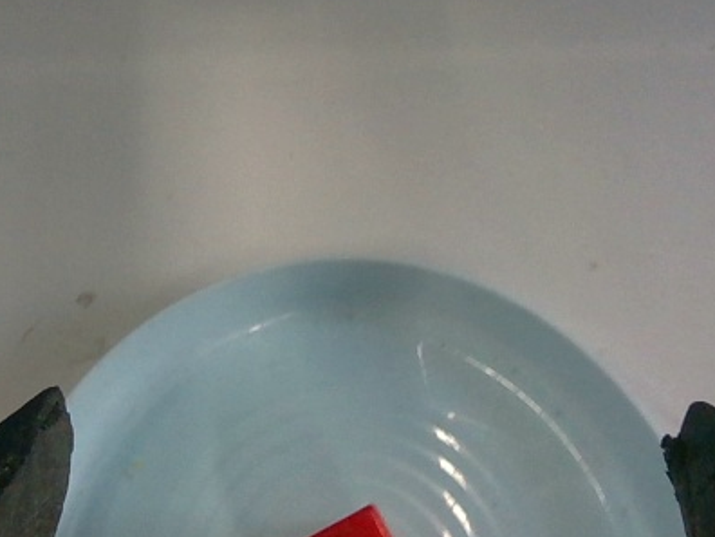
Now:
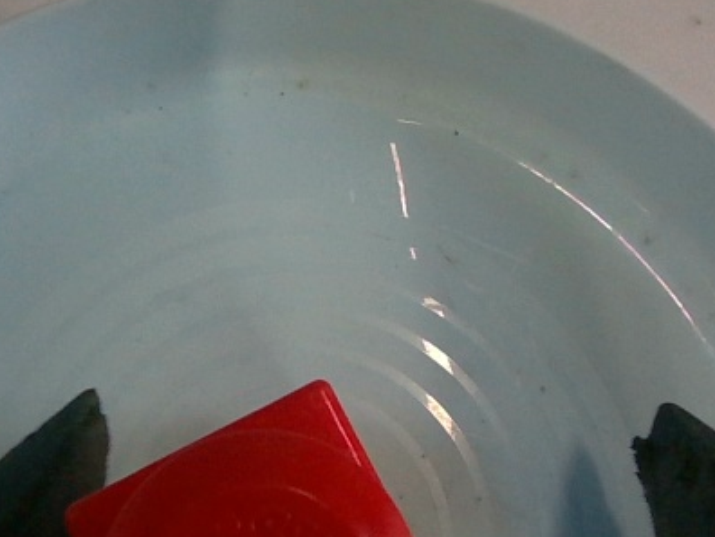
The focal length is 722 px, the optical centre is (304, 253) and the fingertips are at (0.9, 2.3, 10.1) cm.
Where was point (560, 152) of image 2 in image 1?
[505, 357]
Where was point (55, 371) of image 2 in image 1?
[212, 496]
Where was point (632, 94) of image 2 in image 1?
[545, 327]
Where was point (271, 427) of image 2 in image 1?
[350, 527]
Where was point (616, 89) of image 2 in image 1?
[535, 323]
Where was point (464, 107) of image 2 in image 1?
[447, 330]
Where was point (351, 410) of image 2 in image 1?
[384, 518]
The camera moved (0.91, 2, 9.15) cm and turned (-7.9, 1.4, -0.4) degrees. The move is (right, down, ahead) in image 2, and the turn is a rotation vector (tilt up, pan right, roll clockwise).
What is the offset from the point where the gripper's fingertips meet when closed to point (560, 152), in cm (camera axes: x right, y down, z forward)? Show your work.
Match in image 1: (505, 357)
Lens distortion: small
Corrected for the turn = (505, 357) rotated by (7.9, -1.4, 0.4) degrees = (484, 258)
Parallax in y = 258 − 152 = 106 px
Pixels from centre = 258 − 253 = 5 px
Depth = (focal length × move down − pixels from centre × move ahead) ÷ parallax = (722 × 2 − 5 × 9.15) ÷ 106 = (1444 − 45.75) ÷ 106 = 1398.25 ÷ 106 = 13.2 cm
Right of the camera = (x − centre x) × depth ÷ focal length = (560 − 304) × 13.2 ÷ 722 = 4.7 cm
Down from the camera = (y − centre y) × depth ÷ focal length = (152 − 253) × 13.2 ÷ 722 = -1.8 cm
Offset = (right, down, depth) − fingertips = (4.7, -1.8, 13.2) − (0.9, 2.3, 10.1) = (3.8, -4.1, 3.1) cm
Would closing now pinch that exact spot? no
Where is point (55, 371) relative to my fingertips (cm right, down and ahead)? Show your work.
Match in image 1: (212, 496)
Lens distortion: small
Corrected for the turn = (212, 496) rotated by (7.9, -1.4, 0.4) degrees = (196, 389)
Parallax in x = 196 − 55 = 141 px
Pixels from centre = 196 − 304 = -108 px
Depth = (focal length × move right − pixels from centre × move ahead) ÷ parallax = (722 × 0.91 − (-108) × 9.15) ÷ 141 = (657.02 − (-988.2)) ÷ 141 = 1645.22 ÷ 141 = 11.7 cm
Right of the camera = (x − centre x) × depth ÷ focal length = (55 − 304) × 11.7 ÷ 722 = -4.0 cm
Down from the camera = (y − centre y) × depth ÷ focal length = (371 − 253) × 11.7 ÷ 722 = 1.9 cm
Offset = (right, down, depth) − fingertips = (-4.0, 1.9, 11.7) − (0.9, 2.3, 10.1) = (-4.9, -0.4, 1.6) cm
Would closing now pinch that exact spot? maybe
